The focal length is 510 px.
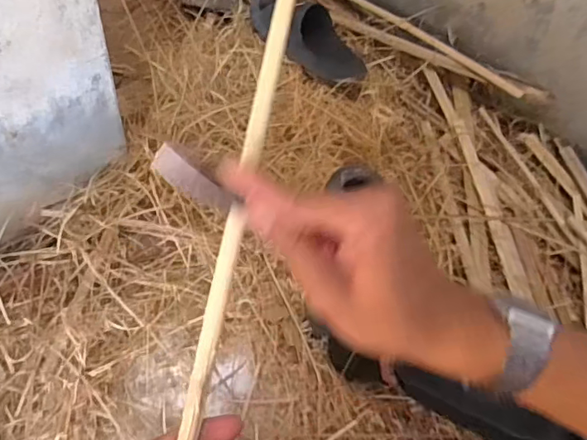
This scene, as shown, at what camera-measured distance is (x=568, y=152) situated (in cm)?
100.0

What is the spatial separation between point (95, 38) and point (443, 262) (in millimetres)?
637

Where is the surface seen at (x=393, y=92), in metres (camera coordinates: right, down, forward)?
(0.189, -0.255, 1.008)

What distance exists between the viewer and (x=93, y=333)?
773 mm

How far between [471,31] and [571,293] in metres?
0.504

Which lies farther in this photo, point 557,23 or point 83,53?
point 557,23

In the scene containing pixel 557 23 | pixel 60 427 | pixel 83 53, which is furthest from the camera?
pixel 557 23

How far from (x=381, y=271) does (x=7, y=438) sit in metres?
0.657

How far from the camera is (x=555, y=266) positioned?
943 millimetres

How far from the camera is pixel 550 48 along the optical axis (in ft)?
3.104

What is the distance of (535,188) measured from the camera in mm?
968

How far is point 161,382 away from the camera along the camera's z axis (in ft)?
2.604

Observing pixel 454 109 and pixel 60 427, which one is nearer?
pixel 60 427

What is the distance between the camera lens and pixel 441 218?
3.006 feet

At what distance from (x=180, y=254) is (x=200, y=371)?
0.579 meters

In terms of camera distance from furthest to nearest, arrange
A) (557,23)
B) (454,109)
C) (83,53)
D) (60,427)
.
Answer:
(454,109), (557,23), (60,427), (83,53)

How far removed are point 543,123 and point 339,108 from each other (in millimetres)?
414

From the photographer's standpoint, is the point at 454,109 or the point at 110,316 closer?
the point at 110,316

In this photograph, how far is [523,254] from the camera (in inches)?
35.90

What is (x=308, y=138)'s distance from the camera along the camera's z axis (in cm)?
90.3

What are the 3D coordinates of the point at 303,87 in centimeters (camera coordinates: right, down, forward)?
(1.5, -25.4, 95.1)

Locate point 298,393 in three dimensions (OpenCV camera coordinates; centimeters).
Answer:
(-0.1, 24.6, 81.0)

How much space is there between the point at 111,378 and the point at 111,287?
0.439 ft
